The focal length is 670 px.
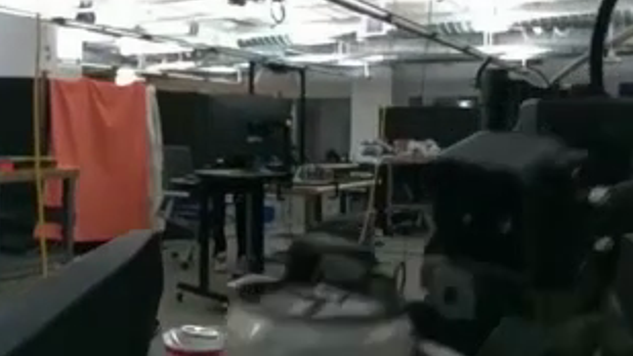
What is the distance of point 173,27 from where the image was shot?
5.44 meters

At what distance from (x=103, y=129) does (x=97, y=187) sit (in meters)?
0.47

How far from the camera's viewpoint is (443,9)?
5206mm

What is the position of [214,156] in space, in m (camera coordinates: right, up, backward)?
(-0.671, 0.145, -4.386)

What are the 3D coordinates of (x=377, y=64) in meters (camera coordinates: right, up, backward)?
(0.507, 0.940, -5.432)

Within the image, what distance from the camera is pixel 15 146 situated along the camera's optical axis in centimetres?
457.1

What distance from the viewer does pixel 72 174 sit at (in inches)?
170.36

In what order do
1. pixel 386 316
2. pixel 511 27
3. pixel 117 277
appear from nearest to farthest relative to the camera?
pixel 117 277 → pixel 386 316 → pixel 511 27

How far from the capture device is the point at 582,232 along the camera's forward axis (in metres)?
0.24

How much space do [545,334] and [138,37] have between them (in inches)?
217.35

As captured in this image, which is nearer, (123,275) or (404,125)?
(123,275)

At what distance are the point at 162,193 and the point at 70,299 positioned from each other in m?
5.59

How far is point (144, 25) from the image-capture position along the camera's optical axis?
542.0 centimetres

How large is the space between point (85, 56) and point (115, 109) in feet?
1.68

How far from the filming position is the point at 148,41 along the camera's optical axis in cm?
542.0

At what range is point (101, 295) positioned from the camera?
0.281ft

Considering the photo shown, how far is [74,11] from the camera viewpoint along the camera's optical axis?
210.45 inches

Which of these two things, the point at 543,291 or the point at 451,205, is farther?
the point at 451,205

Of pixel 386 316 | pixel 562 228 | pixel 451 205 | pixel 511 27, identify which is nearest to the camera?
pixel 386 316

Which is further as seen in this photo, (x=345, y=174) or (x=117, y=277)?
(x=345, y=174)

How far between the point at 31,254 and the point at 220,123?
56.27 inches

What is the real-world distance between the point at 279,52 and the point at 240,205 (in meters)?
1.39

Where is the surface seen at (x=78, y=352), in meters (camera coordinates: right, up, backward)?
(-0.028, -0.021, -0.080)
